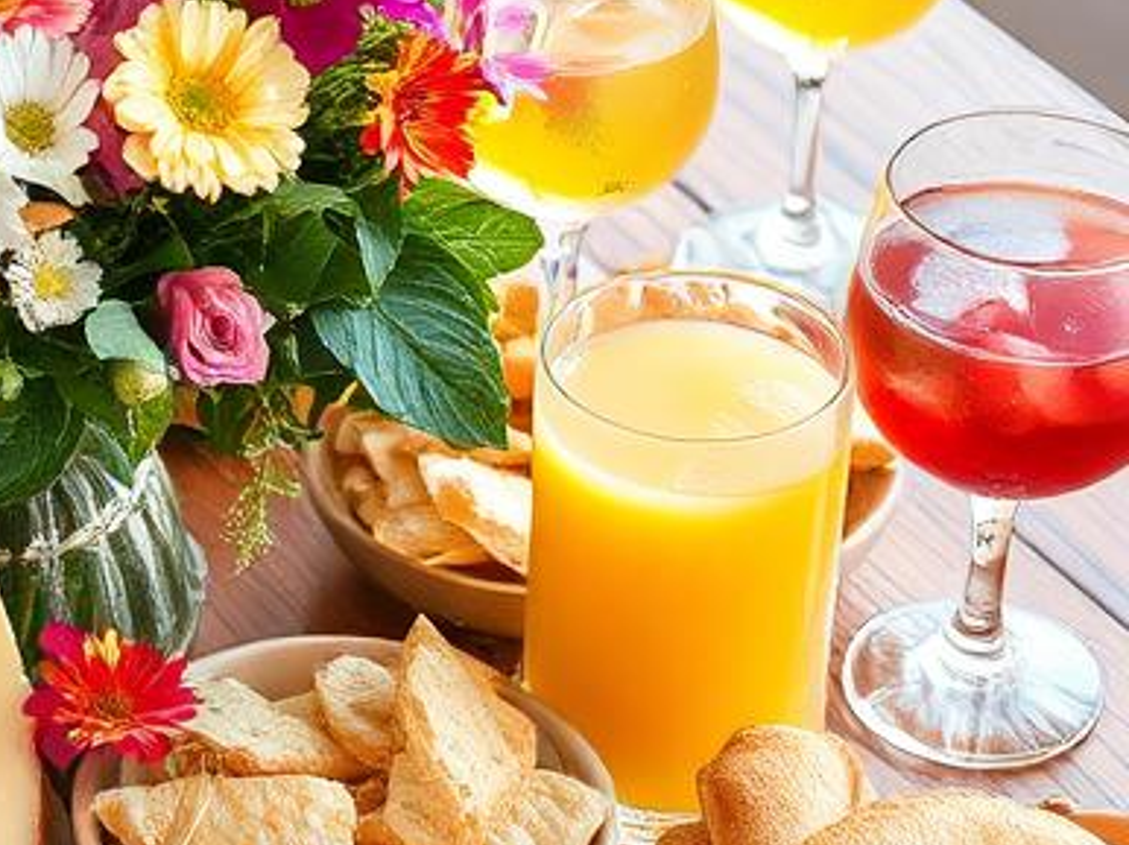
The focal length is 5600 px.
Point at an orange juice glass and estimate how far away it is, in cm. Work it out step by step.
Pixel: (685, 518)
Endpoints: (659, 808), (709, 279)
Size in the image = √((709 − 659)² + (808 − 279)²) = 531 px
True size ≈ 13.9 cm
Distance from the camera = focal length × true size / size in the image = 5600 × 13.9 / 531 = 146.6 cm
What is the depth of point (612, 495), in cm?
143.6
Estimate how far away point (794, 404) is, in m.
1.451
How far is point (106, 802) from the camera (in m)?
1.439
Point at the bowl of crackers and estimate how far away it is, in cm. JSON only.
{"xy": [352, 828], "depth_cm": 141.4}
